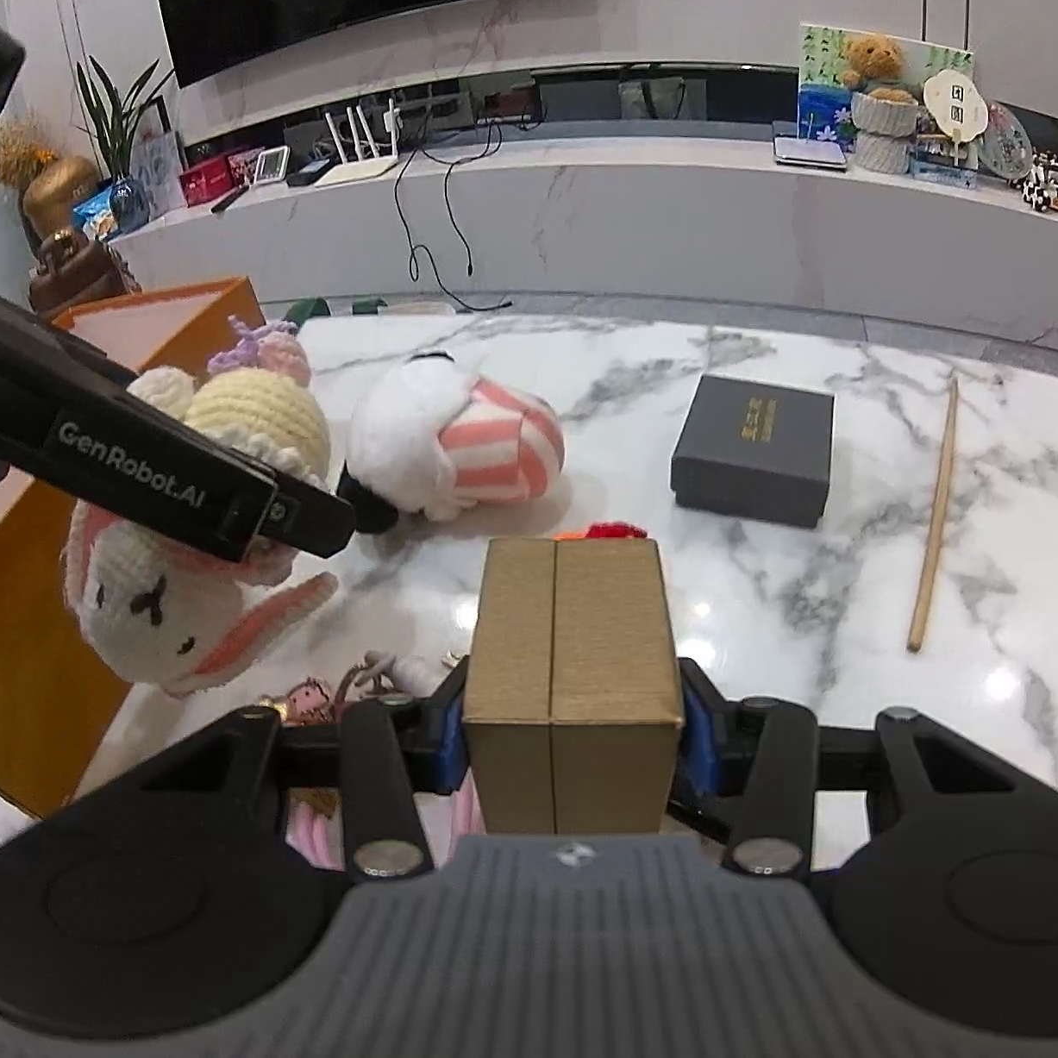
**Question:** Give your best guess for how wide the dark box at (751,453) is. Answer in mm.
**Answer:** Roughly 73 mm.

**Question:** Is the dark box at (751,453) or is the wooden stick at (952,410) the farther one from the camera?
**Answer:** The wooden stick is further away.

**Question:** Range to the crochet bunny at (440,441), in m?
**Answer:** It's about 0.285 m away.

